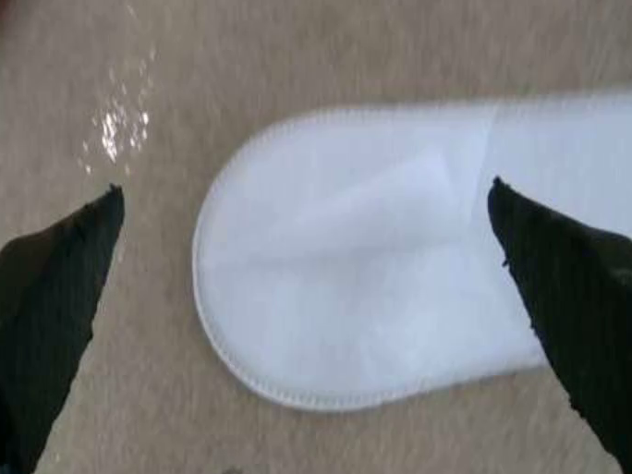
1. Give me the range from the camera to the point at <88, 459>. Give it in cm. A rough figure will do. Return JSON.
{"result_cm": 24}
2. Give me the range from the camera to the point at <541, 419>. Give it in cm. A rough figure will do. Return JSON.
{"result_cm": 22}
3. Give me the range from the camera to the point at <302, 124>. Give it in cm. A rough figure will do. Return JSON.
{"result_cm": 24}
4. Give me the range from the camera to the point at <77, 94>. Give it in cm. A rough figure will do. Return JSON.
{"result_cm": 26}
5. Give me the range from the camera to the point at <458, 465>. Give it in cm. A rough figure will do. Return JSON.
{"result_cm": 22}
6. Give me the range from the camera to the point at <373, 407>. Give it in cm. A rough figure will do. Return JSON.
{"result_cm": 23}
